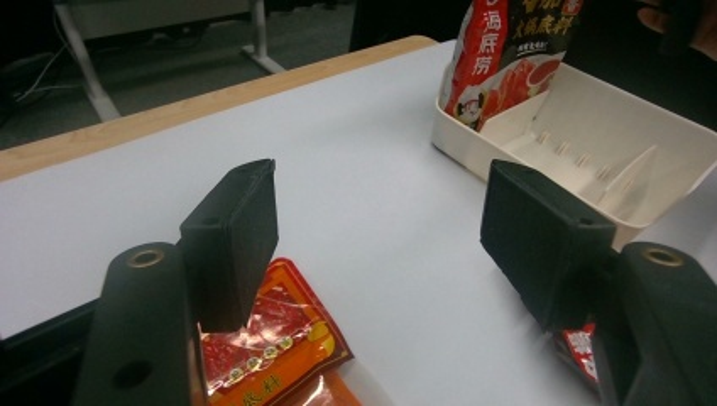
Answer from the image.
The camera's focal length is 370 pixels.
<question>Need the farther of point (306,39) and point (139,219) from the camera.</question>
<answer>point (306,39)</answer>
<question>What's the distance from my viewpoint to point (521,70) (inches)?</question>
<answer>15.0</answer>
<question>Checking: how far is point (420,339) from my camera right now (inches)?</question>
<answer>10.2</answer>
